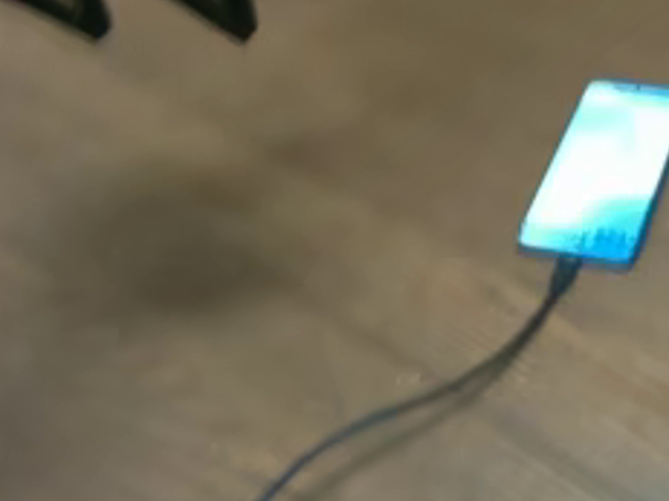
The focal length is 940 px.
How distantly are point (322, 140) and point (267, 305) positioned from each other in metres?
0.157

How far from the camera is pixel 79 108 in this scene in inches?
31.96

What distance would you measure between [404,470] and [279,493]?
0.066 meters

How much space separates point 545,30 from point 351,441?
15.10 inches

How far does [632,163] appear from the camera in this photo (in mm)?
589

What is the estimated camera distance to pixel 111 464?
1.805 ft

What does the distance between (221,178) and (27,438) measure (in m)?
0.222

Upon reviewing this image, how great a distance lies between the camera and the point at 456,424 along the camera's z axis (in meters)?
0.504

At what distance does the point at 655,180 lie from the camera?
1.883 ft

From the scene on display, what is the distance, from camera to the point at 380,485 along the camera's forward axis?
1.614 feet

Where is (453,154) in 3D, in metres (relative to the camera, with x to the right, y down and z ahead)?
(0.084, -0.067, 0.653)

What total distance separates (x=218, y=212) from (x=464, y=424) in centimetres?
25.7

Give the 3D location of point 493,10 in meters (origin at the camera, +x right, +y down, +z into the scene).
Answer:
(0.132, -0.200, 0.766)

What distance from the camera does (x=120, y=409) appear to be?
57.5 centimetres

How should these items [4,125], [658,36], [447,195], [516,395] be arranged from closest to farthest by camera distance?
[516,395] → [447,195] → [658,36] → [4,125]

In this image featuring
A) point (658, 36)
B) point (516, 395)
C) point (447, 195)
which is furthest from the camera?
point (658, 36)

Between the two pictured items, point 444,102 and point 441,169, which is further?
point 444,102

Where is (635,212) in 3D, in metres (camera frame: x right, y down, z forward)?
(0.185, -0.023, 0.559)

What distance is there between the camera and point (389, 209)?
2.073ft

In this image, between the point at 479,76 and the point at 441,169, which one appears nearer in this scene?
the point at 441,169

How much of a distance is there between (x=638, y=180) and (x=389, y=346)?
0.624ft

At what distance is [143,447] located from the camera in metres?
0.552

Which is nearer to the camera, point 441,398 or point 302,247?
point 441,398
